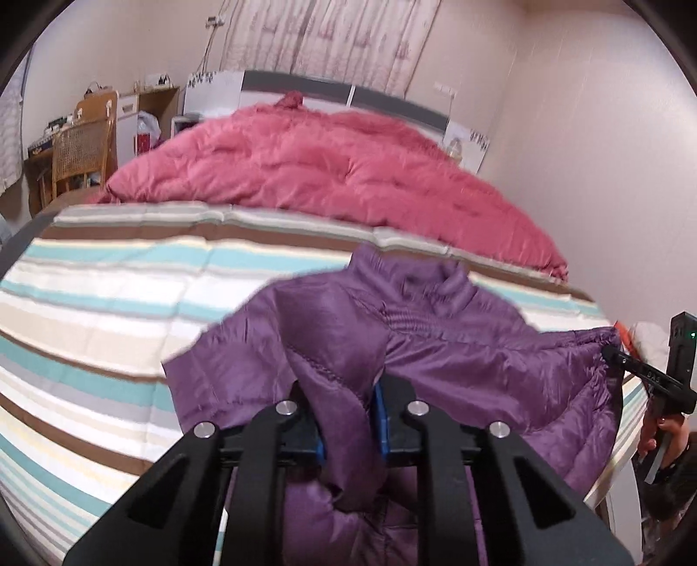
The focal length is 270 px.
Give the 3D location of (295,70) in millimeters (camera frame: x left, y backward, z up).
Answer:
(409, -1608, 1811)

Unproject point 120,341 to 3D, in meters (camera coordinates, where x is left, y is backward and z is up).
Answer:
(0.232, -0.198, -0.053)

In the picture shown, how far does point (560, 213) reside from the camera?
1.339 metres

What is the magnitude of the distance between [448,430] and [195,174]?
26.30 inches

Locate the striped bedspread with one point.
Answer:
(109, 304)

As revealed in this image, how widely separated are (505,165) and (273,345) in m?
2.575

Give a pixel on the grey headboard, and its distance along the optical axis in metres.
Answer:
(391, 102), 1.848 metres

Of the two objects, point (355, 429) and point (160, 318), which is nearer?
point (355, 429)

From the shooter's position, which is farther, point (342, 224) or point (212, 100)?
point (212, 100)

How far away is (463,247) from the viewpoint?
0.678 m

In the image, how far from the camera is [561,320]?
462mm

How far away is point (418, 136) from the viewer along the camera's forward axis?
1751 millimetres

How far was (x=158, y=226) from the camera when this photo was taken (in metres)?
0.344

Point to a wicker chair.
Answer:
(82, 147)

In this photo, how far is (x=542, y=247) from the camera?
823 mm

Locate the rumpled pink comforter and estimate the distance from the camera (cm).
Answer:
(348, 173), 76.7 cm

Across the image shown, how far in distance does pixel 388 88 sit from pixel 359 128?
0.691 m

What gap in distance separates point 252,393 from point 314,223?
0.328 meters

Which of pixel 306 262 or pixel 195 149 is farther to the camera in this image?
pixel 195 149

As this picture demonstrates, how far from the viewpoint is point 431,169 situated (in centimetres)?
102.3

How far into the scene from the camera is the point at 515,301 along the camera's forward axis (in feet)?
1.467
